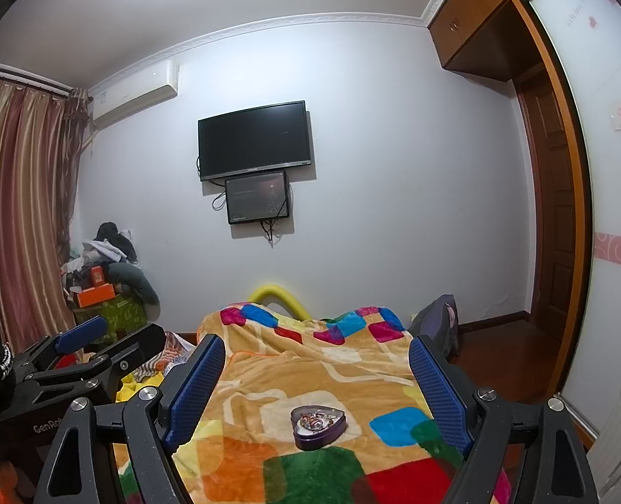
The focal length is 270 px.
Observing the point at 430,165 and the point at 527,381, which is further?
the point at 430,165

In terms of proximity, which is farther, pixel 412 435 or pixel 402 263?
pixel 402 263

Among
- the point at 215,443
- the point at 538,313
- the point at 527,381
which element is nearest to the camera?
the point at 215,443

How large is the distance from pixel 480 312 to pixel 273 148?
191.5 cm

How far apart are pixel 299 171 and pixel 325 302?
868 millimetres

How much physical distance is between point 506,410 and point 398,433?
39.0cm

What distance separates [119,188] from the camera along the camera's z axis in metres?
1.71

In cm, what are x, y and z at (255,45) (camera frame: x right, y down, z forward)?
(-41.4, -155.6, 154.0)

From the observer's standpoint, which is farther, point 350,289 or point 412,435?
point 350,289

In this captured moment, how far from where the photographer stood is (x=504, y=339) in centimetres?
154.6

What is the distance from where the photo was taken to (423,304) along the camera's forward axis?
175.0 centimetres

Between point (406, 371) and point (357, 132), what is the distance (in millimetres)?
1463

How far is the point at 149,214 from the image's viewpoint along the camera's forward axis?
1.73 m

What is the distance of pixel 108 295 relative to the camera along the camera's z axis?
136.9 cm

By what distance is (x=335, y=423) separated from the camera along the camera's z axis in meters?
0.39

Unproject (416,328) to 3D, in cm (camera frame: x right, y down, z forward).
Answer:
(68.6, 49.1, 159.0)

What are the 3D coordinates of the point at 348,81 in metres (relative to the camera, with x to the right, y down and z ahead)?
(0.252, -1.180, 1.565)

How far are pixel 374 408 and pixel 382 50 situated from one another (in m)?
2.13

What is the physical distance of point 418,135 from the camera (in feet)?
5.24

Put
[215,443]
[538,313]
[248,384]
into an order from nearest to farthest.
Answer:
[215,443] → [248,384] → [538,313]

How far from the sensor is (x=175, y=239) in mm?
1746

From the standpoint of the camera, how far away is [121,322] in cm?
147.1

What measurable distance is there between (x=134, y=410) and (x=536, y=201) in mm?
2361
